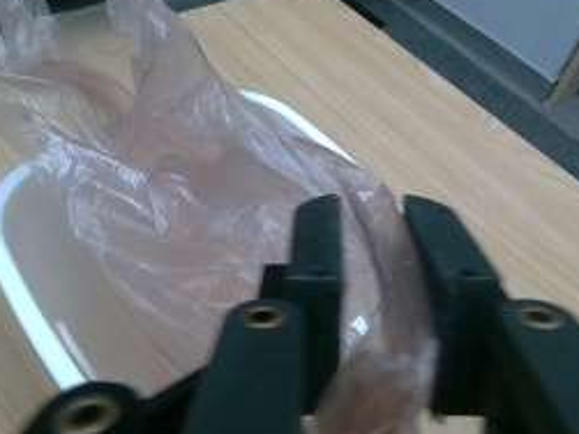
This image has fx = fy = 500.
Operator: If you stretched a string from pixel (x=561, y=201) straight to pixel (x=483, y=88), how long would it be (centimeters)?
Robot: Around 119.7 cm, point to point.
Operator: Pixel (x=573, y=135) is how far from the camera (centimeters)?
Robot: 140.0 cm or so.
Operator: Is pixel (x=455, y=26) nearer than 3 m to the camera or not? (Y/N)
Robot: Y.
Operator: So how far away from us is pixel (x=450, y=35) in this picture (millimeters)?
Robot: 1657 mm from the camera.
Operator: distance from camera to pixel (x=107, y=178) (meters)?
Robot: Approximately 0.174 m.
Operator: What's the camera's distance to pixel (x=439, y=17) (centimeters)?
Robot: It's roughly 167.2 cm from the lens.
